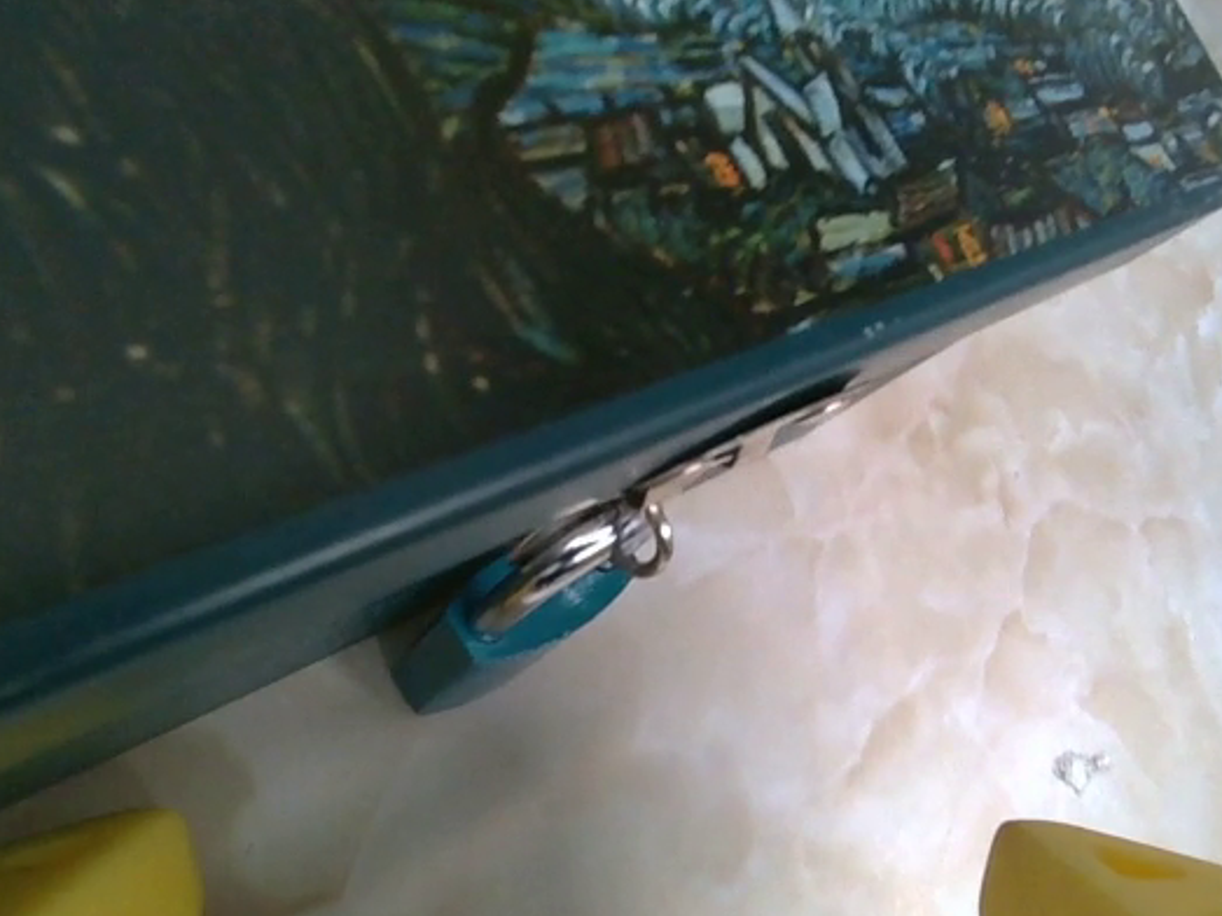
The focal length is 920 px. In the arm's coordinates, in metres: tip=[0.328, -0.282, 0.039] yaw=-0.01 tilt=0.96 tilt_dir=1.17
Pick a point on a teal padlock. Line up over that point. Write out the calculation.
Teal padlock: at (512, 625)
Spot straight below the gripper: (492, 871)
Offset right in the picture ≈ -0.012 m (measured parallel to the ground, though from here the point appears right of the landing spot)
Offset up in the picture ≈ 0.022 m
Picture right, in the arm's axes = (cos(yaw), sin(yaw)) = (cos(-0.01), sin(-0.01)) = (1.000, -0.010)
Picture up, in the arm's axes = (-sin(yaw), cos(yaw)) = (0.010, 1.000)
Move = offset right · picture right + offset up · picture up = -0.012 · (1.000, -0.010) + 0.022 · (0.010, 1.000) = (-0.012, 0.022) m
Goal = tip + move = (0.328, -0.282) + (-0.012, 0.022) = (0.316, -0.260) m
Length of the move = √((-0.012)² + 0.022²) = 0.025 m
Lined up already (within 0.02 m)? 0.025 ≥ 0.02, so no
